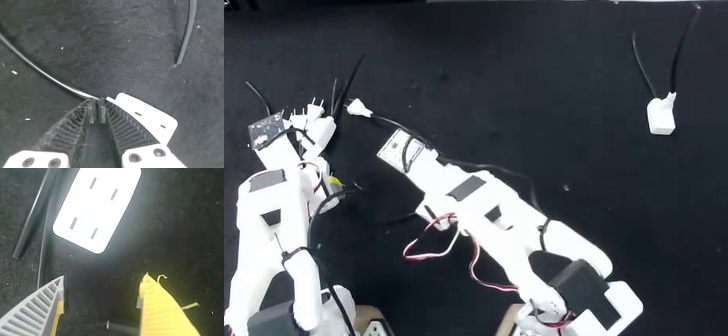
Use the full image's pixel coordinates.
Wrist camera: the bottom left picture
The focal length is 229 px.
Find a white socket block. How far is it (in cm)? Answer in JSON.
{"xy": [97, 199], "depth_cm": 11.2}
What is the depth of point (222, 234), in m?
0.143
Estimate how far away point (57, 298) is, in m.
0.110
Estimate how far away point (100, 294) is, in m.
0.149
